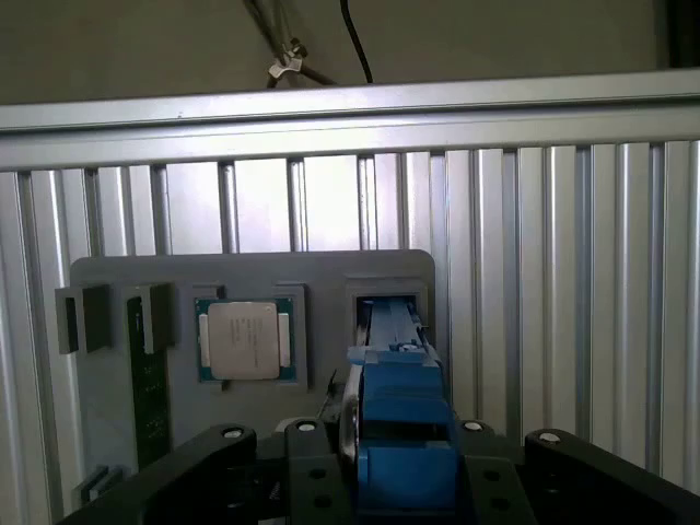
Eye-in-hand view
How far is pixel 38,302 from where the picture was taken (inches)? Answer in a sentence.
Looking through the camera, pixel 38,302 is about 9.9 inches away.
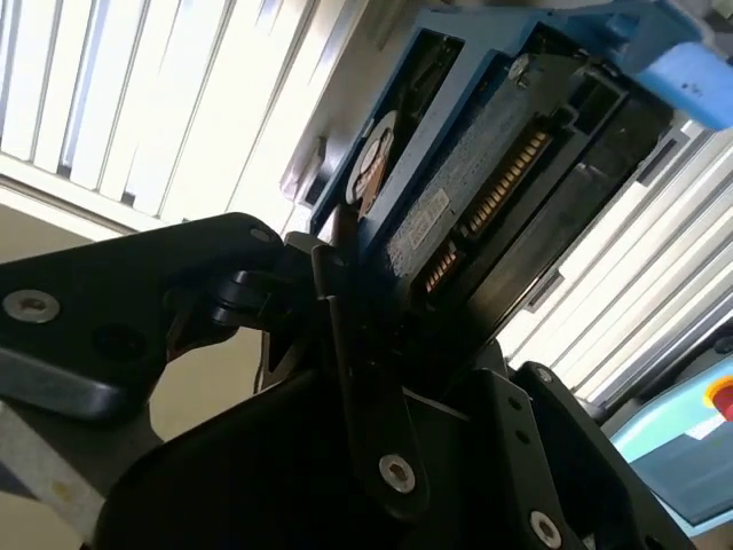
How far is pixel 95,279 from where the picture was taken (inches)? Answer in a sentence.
Looking through the camera, pixel 95,279 is about 3.0 inches away.
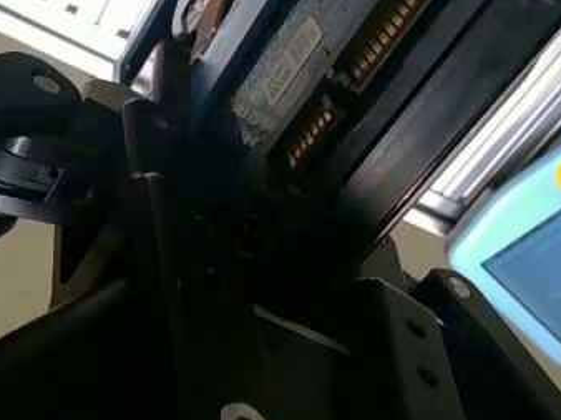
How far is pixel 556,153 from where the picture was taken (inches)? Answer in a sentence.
Looking through the camera, pixel 556,153 is about 20.3 inches away.
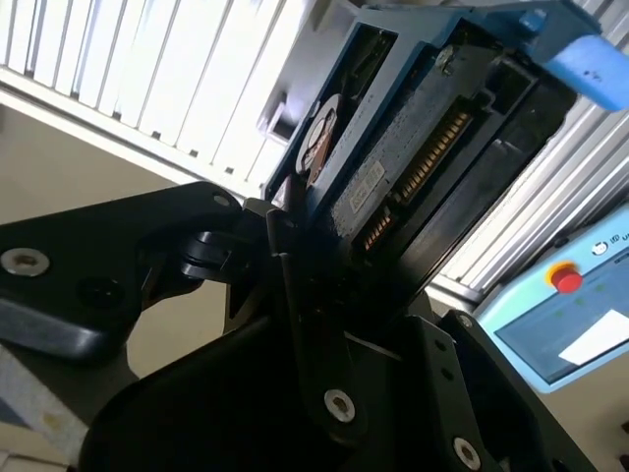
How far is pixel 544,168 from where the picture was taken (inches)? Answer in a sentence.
Looking through the camera, pixel 544,168 is about 16.6 inches away.
